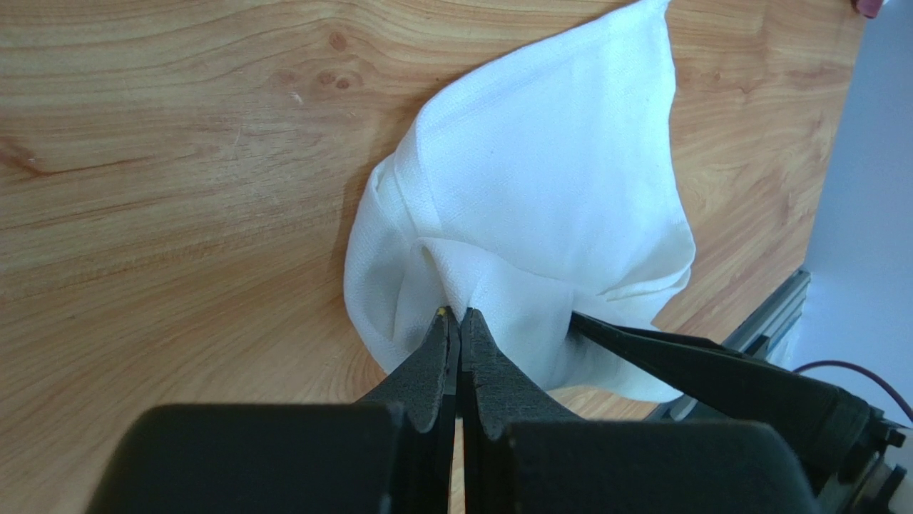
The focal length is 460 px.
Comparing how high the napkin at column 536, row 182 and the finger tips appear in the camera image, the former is higher.
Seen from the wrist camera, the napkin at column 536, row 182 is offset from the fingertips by 3 cm to the right.
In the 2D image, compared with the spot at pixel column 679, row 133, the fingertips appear lower.
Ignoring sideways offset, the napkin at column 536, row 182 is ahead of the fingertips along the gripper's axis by 8 cm.
